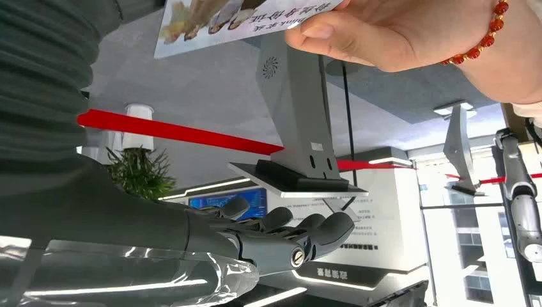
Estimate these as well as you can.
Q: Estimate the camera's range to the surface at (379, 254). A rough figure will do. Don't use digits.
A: Seventeen feet
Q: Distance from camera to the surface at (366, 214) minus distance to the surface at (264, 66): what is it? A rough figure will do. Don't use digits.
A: Fourteen feet
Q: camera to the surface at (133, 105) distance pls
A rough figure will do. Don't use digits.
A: Nine feet
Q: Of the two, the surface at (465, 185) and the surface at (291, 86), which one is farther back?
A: The surface at (465, 185)
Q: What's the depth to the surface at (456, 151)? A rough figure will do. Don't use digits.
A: Ten feet
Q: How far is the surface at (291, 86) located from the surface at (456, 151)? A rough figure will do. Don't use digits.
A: Ten feet
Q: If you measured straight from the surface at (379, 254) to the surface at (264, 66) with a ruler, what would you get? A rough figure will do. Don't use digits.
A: Sixteen feet
